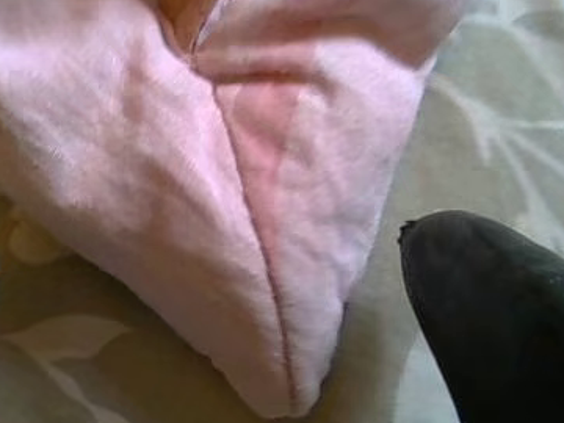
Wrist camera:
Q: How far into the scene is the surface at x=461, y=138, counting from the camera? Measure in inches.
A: 5.3 in
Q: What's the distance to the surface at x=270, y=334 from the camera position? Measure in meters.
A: 0.106 m
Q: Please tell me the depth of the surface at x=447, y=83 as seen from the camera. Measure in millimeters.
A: 134 mm
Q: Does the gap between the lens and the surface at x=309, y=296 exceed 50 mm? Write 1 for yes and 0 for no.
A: 1
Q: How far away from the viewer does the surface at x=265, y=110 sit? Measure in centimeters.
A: 10.6 cm
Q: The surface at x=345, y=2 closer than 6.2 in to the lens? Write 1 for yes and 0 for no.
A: 1
